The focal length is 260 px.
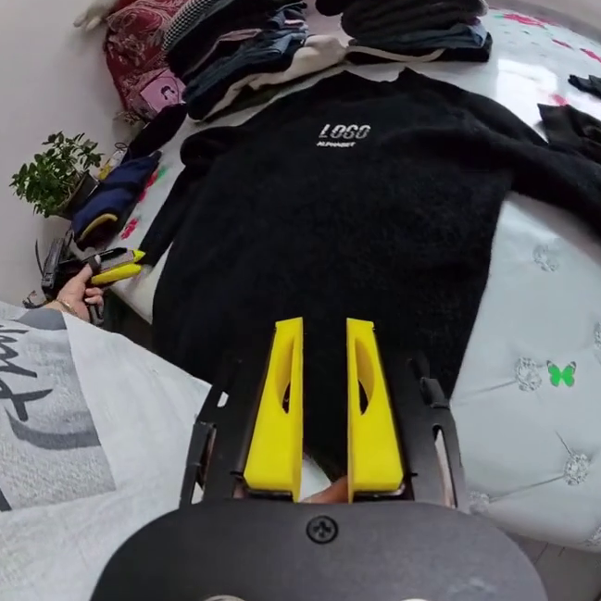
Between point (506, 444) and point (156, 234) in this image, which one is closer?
point (506, 444)

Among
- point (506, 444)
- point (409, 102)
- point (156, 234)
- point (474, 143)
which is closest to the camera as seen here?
point (506, 444)

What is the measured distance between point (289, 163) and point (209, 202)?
0.629ft

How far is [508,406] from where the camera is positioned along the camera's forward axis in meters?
0.22

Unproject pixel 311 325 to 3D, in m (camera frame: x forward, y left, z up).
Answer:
(0.344, -0.015, -0.033)

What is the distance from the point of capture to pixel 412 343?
28.6 centimetres

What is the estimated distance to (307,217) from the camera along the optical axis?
1.343 ft

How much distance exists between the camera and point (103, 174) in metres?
1.24

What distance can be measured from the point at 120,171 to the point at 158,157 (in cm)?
17.4

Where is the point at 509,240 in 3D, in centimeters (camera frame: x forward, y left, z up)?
(28.4, -28.7, 9.1)

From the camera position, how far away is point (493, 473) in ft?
0.65

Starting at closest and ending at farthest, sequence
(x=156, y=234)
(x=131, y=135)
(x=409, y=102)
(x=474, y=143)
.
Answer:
(x=474, y=143), (x=409, y=102), (x=156, y=234), (x=131, y=135)

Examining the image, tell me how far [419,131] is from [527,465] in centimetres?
52.4

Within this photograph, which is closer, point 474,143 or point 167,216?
point 474,143

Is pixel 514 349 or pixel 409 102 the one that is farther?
pixel 409 102

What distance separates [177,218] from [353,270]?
518mm

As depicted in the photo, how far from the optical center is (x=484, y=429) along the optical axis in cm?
22.1

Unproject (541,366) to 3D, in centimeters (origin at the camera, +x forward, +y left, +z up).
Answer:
(21.7, -28.5, -7.0)

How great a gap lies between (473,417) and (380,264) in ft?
0.73

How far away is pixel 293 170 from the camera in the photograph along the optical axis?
1.519 feet

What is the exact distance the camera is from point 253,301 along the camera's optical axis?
393 mm

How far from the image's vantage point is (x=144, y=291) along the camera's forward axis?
596 millimetres

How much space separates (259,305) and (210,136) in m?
0.54
